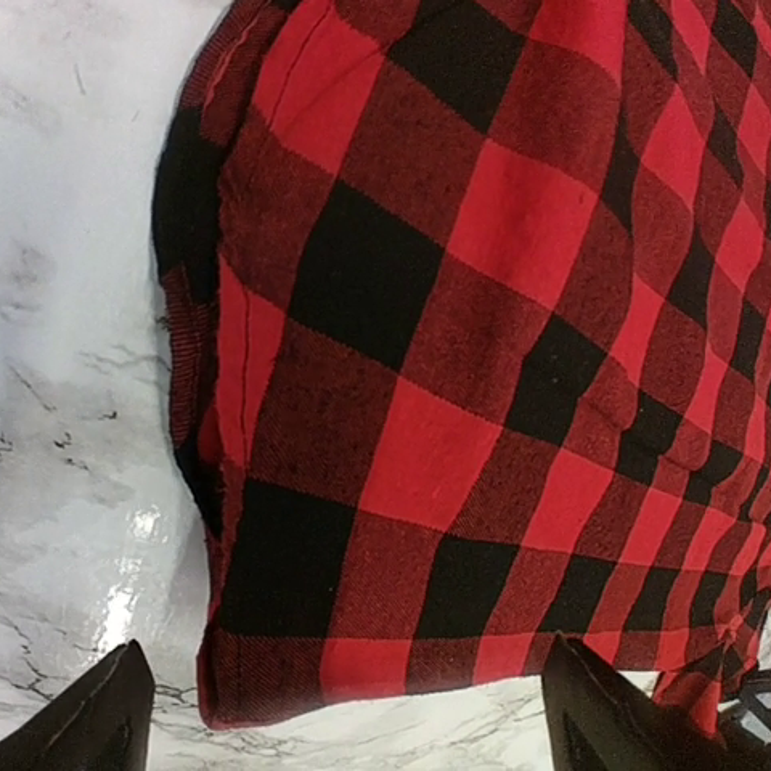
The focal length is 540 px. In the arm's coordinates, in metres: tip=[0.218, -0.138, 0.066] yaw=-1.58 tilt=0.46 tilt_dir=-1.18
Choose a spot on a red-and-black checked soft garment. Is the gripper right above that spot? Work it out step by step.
Red-and-black checked soft garment: pixel (501, 256)
Spot straight below the gripper: (274, 567)
Offset right in the picture ≈ 0.074 m
Offset up in the picture ≈ 0.076 m
Picture right, in the arm's axes = (cos(yaw), sin(yaw)) = (cos(-1.58), sin(-1.58)) = (-0.009, -1.000)
Picture up, in the arm's axes = (-sin(yaw), cos(yaw)) = (1.000, -0.009)
Move = offset right × picture right + offset up × picture up = 0.074 × (-0.009, -1.000) + 0.076 × (1.000, -0.009) = (0.075, -0.075) m
Goal = tip + move = (0.218, -0.138) + (0.075, -0.075) = (0.293, -0.213) m
Distance to move = √(0.075² + (-0.075)²) = 0.106 m
Lined up (within 0.02 m)? 0.106 ≥ 0.02, so no
